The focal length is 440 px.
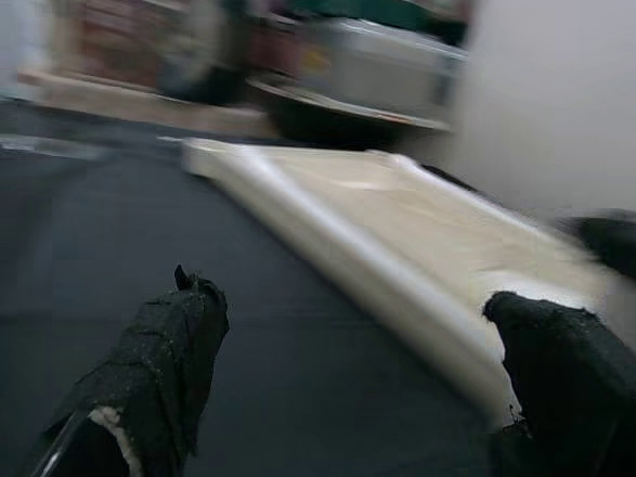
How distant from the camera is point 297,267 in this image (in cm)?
38.8

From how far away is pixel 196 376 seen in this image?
0.280ft

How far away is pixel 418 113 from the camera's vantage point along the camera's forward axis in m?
0.866

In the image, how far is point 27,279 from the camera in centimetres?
29.1

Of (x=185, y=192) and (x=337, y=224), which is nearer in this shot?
(x=337, y=224)

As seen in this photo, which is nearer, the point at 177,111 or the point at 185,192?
the point at 185,192

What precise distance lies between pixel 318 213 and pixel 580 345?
0.370 meters

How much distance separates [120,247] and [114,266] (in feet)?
0.096

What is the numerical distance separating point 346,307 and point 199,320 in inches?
10.42

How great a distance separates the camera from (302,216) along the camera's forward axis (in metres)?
0.442

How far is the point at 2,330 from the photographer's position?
0.807 feet

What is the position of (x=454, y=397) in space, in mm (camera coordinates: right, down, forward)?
(86, 100, 274)

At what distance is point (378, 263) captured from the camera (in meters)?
0.358

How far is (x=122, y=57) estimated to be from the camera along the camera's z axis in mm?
973

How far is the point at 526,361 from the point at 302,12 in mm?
891

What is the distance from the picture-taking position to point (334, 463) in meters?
0.212

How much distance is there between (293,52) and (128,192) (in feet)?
1.998

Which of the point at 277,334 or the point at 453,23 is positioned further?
the point at 453,23

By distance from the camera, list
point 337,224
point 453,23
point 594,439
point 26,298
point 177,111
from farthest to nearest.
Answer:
point 177,111
point 453,23
point 337,224
point 26,298
point 594,439

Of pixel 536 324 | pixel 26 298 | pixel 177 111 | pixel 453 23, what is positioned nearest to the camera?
pixel 536 324

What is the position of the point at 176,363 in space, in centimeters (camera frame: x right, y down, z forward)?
(-2.4, 2.1, 7.5)

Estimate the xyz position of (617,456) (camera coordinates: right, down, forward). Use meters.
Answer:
(0.045, 0.033, 0.064)

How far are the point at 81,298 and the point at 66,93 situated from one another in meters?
0.830
